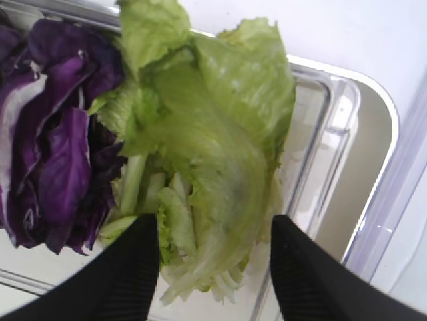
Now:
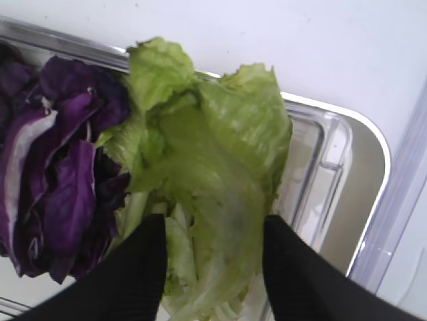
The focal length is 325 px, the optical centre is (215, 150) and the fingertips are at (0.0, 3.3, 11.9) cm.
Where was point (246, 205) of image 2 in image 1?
[246, 173]
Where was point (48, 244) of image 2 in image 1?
[43, 215]
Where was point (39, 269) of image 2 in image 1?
[35, 240]
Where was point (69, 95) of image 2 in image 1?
[60, 60]
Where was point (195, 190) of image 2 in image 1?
[194, 158]
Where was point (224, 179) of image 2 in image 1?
[223, 146]
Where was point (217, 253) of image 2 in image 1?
[216, 222]
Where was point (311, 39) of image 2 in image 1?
out of view
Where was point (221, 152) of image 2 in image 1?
[220, 116]
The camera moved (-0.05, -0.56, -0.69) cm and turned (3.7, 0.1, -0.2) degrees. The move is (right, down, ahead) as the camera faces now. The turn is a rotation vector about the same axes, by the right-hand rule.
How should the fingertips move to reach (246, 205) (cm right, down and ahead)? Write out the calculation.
Same point in image 1: (246, 173)
Lens distortion: small
Corrected for the turn = (246, 173) rotated by (-3.7, -0.1, 0.2) degrees = (246, 194)
Parallax in y = 194 - 205 = -11 px
Pixels from centre = 194 - 150 = 44 px
Depth = (focal length * move down - pixels from centre * move ahead) / parallax = (325 * (-0.56) - 44 * (-0.69)) / (-11) = (-182 - (-30.36)) / (-11) = -151.64 / (-11) = 13.8 cm
Right of the camera = (x - centre x) * depth / focal length = (246 - 215) * 13.8 / 325 = 1.3 cm
Down from the camera = (y - centre y) * depth / focal length = (205 - 150) * 13.8 / 325 = 2.3 cm
Offset = (right, down, depth) - fingertips = (1.3, 2.3, 13.8) - (0.0, 3.3, 11.9) = (1.3, -1.0, 1.9) cm
Between the fingers? no
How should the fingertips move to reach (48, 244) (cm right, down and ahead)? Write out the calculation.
Same point in image 1: (43, 215)
Lens distortion: small
Corrected for the turn = (43, 215) rotated by (-3.7, -0.1, 0.2) degrees = (39, 237)
Parallax in x = 39 - 48 = -9 px, too small to triangulate
Depth ~ 17.8 cm
Right of the camera ~ -9.0 cm
Down from the camera ~ 5.1 cm
Offset = (right, down, depth) - fingertips = (-9.0, 5.1, 17.8) - (0.0, 3.3, 11.9) = (-9.0, 1.8, 5.9) cm
Between the fingers? no
